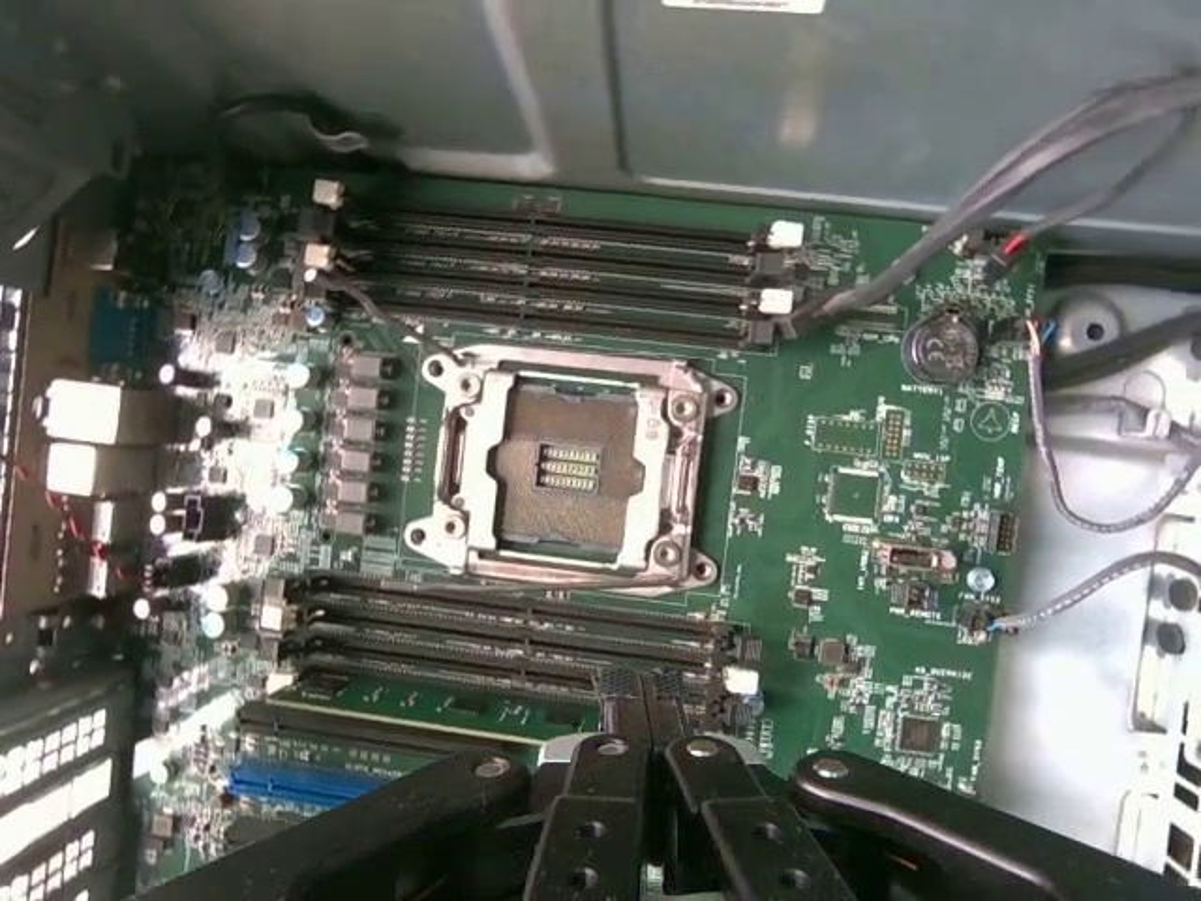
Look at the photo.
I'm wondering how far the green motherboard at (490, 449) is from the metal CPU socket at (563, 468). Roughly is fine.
1 inch
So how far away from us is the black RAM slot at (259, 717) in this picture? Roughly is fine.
10 inches
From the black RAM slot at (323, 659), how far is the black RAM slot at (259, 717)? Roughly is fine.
1 inch
